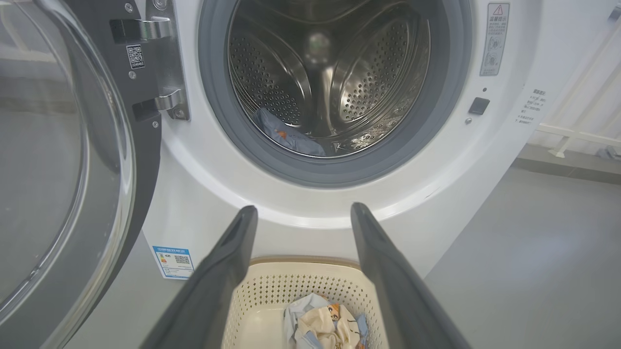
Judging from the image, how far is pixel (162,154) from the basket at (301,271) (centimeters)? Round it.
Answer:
around 32 cm
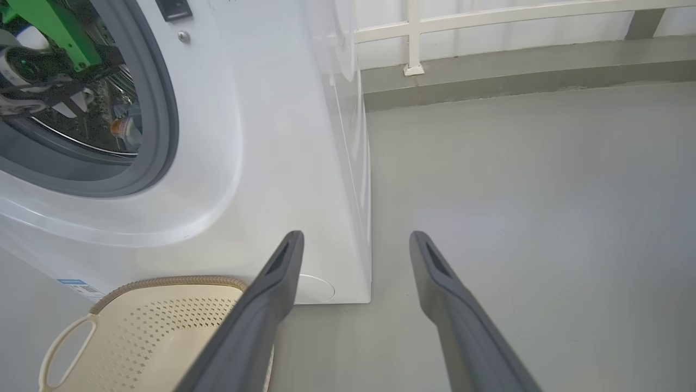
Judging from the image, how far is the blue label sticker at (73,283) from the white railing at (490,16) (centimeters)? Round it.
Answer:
around 125 cm
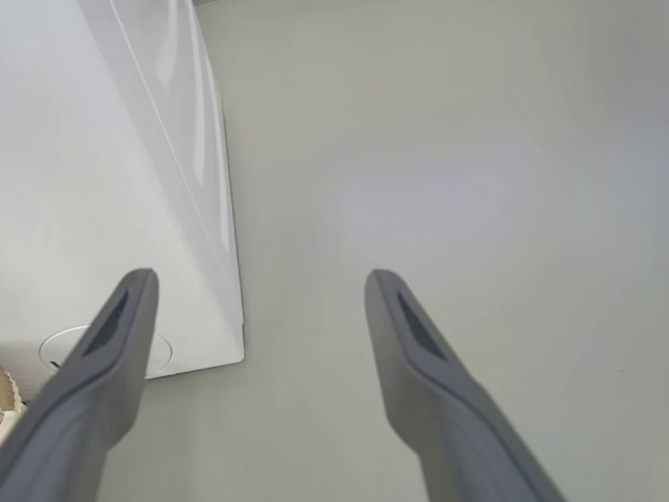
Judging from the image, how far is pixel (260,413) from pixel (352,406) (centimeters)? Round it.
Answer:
around 8 cm
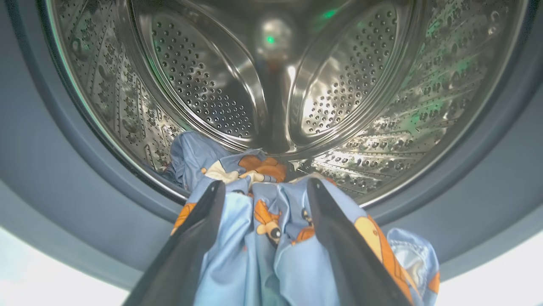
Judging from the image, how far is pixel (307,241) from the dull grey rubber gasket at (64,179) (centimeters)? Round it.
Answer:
around 14 cm
